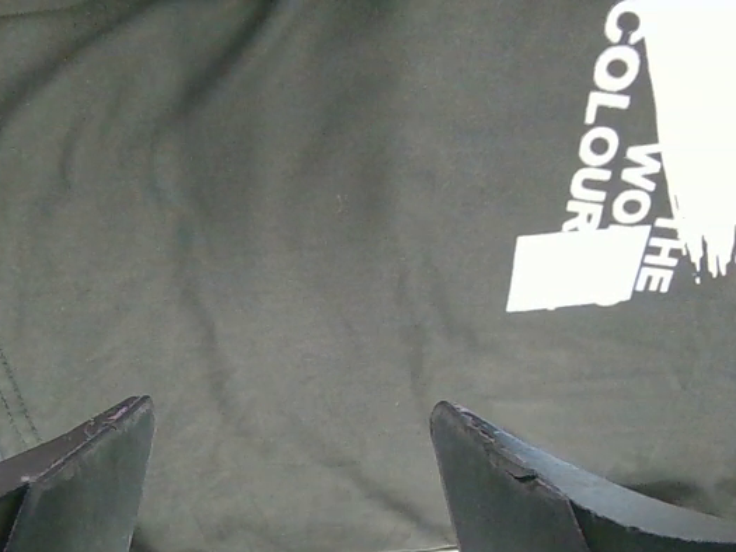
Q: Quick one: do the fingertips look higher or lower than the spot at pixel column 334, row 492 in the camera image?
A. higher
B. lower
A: A.
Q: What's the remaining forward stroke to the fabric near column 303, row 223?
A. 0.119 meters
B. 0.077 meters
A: B.
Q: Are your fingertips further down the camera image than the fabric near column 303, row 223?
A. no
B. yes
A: B.
